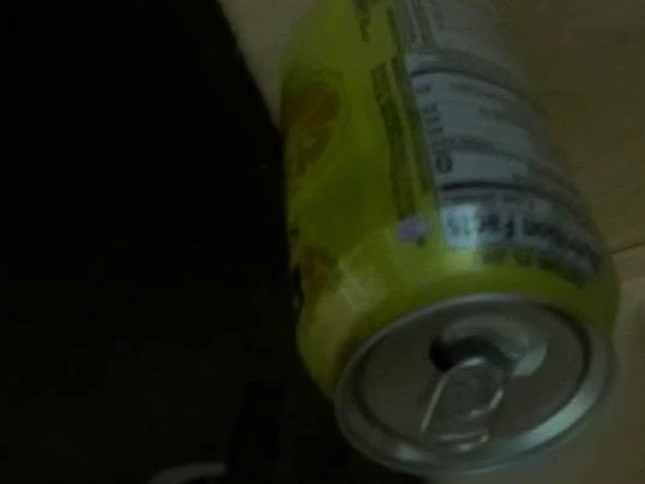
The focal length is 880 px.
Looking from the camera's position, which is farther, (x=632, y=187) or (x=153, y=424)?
(x=153, y=424)

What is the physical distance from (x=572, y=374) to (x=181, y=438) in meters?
0.222

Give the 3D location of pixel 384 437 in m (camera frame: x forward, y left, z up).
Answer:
(0.176, -0.013, -0.040)

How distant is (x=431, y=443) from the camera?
177 mm

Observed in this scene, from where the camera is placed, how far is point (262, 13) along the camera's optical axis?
0.815 feet

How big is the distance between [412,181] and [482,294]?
2.6 cm

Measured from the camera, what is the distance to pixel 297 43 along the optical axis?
22.6cm

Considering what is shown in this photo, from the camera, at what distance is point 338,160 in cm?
18.2

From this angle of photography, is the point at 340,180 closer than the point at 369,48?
Yes

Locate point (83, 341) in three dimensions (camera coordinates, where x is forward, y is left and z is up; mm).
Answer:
(322, 86, -36)

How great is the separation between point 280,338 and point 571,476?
0.152 meters

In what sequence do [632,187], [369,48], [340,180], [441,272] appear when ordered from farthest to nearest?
[632,187] > [369,48] > [340,180] > [441,272]

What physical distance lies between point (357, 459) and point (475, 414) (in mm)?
202

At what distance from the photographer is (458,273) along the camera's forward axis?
15.2 cm

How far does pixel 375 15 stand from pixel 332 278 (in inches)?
2.86

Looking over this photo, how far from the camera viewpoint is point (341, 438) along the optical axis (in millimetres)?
356

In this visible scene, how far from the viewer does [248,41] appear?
25.4 cm

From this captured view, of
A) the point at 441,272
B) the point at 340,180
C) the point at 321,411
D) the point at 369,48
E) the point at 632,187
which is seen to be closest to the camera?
the point at 441,272

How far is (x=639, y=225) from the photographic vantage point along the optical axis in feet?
0.986

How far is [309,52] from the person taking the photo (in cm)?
21.7

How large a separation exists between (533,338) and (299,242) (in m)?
0.051

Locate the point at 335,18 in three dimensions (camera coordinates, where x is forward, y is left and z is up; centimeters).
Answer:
(21.5, -0.3, 5.3)

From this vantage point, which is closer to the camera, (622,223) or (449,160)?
(449,160)
